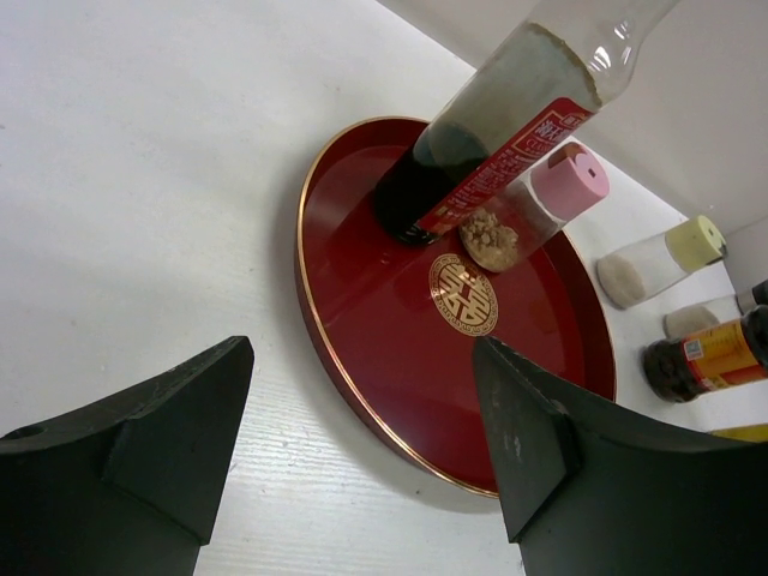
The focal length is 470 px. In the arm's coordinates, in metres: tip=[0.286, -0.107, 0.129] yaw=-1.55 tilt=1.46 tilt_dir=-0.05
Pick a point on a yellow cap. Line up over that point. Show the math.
Yellow cap: at (694, 240)
Going straight down, the gripper lands at: (237, 431)
Offset right in the image ≈ 0.362 m
Offset up in the image ≈ 0.207 m
Image right, in the arm's axes = (cos(yaw), sin(yaw)) = (cos(-1.55), sin(-1.55)) = (0.021, -1.000)
Image up, in the arm's axes = (-sin(yaw), cos(yaw)) = (1.000, 0.021)
Move = offset right · image right + offset up · image up = 0.362 · (0.021, -1.000) + 0.207 · (1.000, 0.021) = (0.215, -0.358) m
Goal = tip + move = (0.286, -0.107) + (0.215, -0.358) = (0.501, -0.465) m
Distance to move = √(0.215² + (-0.358)²) = 0.418 m
Already lined up (within 0.02 m)? 0.418 ≥ 0.02, so no
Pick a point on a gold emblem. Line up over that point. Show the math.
Gold emblem: at (462, 291)
Going straight down, the gripper lands at: (237, 431)
Offset right in the image ≈ 0.155 m
Offset up in the image ≈ 0.131 m
Image right, in the arm's axes = (cos(yaw), sin(yaw)) = (cos(-1.55), sin(-1.55)) = (0.021, -1.000)
Image up, in the arm's axes = (-sin(yaw), cos(yaw)) = (1.000, 0.021)
Move = offset right · image right + offset up · image up = 0.155 · (0.021, -1.000) + 0.131 · (1.000, 0.021) = (0.134, -0.152) m
Goal = tip + move = (0.286, -0.107) + (0.134, -0.152) = (0.420, -0.259) m
Distance to move = √(0.134² + (-0.152)²) = 0.203 m
Already lined up (within 0.02 m)? 0.203 ≥ 0.02, so no
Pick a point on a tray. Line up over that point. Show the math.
Tray: at (393, 335)
Going straight down, the gripper lands at: (237, 431)
Offset right in the image ≈ 0.091 m
Offset up in the image ≈ 0.076 m
Image right, in the arm's axes = (cos(yaw), sin(yaw)) = (cos(-1.55), sin(-1.55)) = (0.021, -1.000)
Image up, in the arm's axes = (-sin(yaw), cos(yaw)) = (1.000, 0.021)
Move = offset right · image right + offset up · image up = 0.091 · (0.021, -1.000) + 0.076 · (1.000, 0.021) = (0.078, -0.089) m
Goal = tip + move = (0.286, -0.107) + (0.078, -0.089) = (0.364, -0.196) m
Distance to move = √(0.078² + (-0.089)²) = 0.118 m
Already lined up (within 0.02 m)? 0.118 ≥ 0.02, so no
